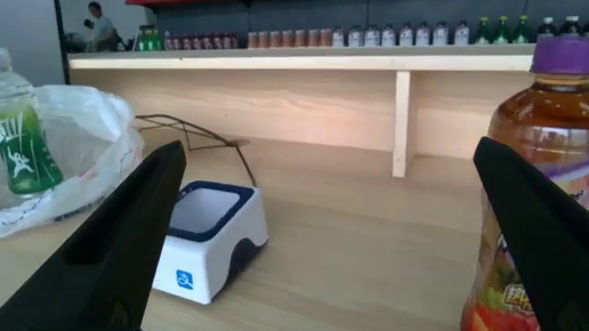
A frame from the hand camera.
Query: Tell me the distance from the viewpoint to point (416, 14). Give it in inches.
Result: 77.5 in
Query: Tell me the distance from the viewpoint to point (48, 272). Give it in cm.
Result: 7.4 cm
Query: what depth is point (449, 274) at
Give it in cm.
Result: 37.1 cm
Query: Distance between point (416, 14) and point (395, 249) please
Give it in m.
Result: 1.870 m
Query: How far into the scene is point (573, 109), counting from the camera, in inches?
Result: 7.1 in
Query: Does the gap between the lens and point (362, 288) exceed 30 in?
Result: no
